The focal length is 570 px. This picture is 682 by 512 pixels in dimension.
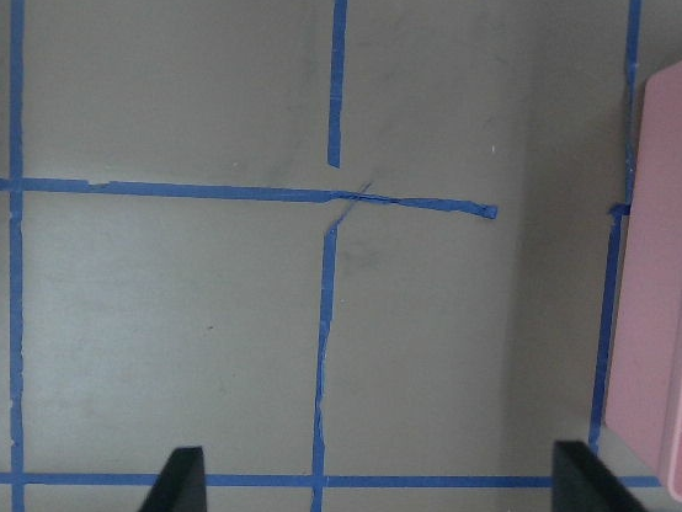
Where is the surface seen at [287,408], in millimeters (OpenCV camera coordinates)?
(-44, 124, 467)

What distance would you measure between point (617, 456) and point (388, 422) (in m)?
0.202

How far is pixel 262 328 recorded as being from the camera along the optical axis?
0.459 m

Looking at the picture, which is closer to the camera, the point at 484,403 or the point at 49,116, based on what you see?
the point at 49,116

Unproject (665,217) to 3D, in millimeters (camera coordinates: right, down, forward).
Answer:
(238, -29, 423)

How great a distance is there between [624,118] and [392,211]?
0.671ft

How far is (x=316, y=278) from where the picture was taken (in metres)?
0.459

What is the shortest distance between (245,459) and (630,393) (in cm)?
31.1

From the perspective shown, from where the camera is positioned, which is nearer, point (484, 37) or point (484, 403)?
point (484, 37)

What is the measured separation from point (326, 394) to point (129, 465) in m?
0.169

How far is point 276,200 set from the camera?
45.0 cm

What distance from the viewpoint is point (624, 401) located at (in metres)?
0.458

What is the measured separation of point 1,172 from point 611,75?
485 mm

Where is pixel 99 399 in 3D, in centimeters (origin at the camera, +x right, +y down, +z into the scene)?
(-19.3, 11.5, 45.4)

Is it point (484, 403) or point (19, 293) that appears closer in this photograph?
point (19, 293)

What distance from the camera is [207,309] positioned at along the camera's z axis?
0.454 m

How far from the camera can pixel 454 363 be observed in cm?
47.5

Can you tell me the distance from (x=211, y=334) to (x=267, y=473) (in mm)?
125

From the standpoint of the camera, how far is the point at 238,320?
1.500 feet

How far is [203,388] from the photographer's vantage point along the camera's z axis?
0.460m

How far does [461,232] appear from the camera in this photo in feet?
1.525
